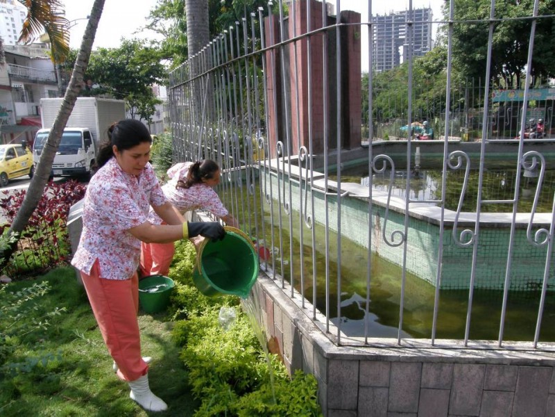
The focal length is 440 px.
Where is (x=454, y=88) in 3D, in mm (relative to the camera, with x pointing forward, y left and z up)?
(16219, -6505, 4409)

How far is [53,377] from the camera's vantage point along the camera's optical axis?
262cm

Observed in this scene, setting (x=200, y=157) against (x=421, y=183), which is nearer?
(x=200, y=157)

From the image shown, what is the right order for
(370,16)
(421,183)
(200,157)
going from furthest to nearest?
(421,183) > (200,157) > (370,16)

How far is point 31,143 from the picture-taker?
31.0 metres

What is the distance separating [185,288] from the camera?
385 centimetres

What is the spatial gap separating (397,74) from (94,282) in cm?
519

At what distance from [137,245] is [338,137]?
1.31 m

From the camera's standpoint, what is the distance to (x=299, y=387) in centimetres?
235

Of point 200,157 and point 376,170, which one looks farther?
point 200,157

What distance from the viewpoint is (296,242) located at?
215 inches

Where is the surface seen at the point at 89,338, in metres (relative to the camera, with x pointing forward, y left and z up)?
(3.42, 1.46, -1.01)

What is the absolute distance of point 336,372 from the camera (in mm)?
2246

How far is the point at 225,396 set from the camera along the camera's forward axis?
8.19ft

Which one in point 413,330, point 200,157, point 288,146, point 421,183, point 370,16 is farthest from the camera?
point 421,183

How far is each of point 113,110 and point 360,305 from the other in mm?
18098

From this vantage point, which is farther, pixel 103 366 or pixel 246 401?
pixel 103 366

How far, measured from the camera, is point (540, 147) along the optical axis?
11789 mm

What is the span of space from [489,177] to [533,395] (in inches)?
317

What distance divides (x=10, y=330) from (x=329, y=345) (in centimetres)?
254

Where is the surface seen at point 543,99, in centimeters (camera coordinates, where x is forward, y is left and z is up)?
(1214, -734, 301)

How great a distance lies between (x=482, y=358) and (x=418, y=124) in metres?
11.7

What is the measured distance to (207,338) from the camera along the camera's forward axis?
303 cm
